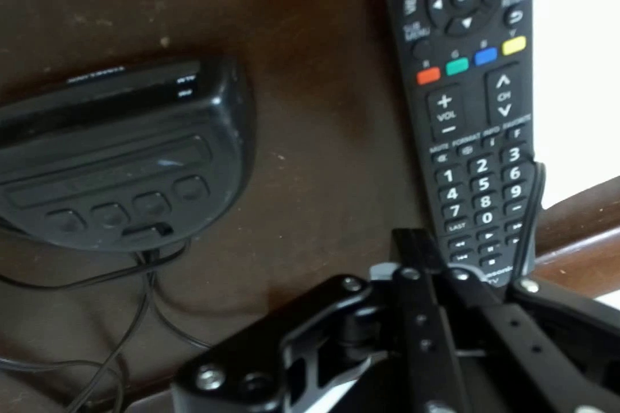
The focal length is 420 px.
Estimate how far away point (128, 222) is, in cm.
15.4
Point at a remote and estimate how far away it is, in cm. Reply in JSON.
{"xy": [462, 38], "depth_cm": 14.7}
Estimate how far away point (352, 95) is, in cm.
18.1
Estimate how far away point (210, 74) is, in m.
0.15
